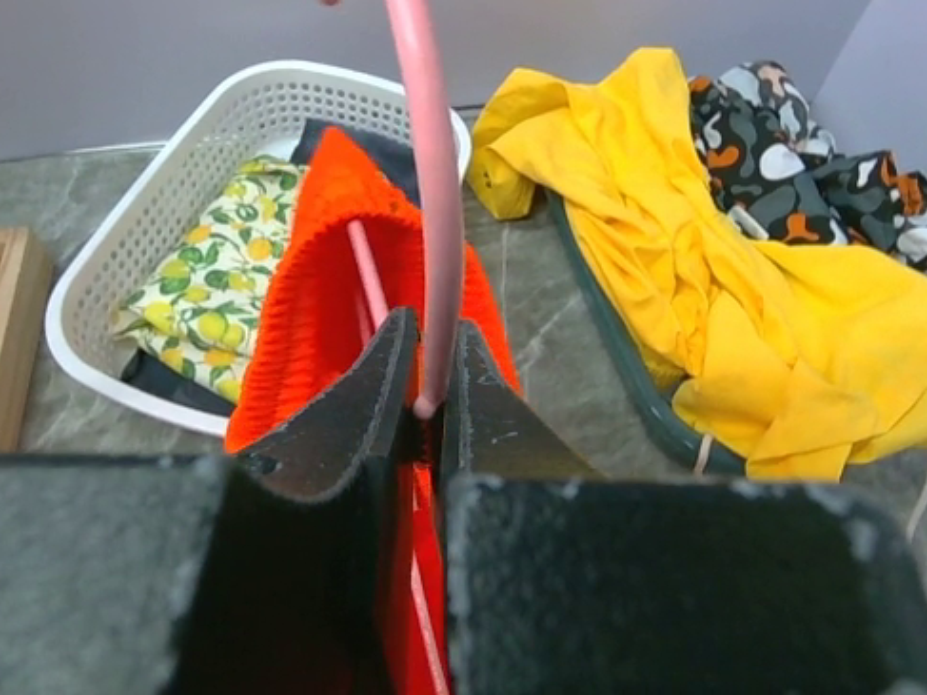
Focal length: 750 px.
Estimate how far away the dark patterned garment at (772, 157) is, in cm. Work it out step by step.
True size ≈ 23.6 cm
Edges: (691, 95), (915, 267)
Size in the image = √((915 - 691)² + (267 - 95)²) = 282 px
Distance from the camera = focal length × true size / size in the image = 750 × 23.6 / 282 = 62.8 cm
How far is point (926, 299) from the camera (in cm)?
52.9
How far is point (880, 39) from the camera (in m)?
0.763
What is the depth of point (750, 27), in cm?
77.5
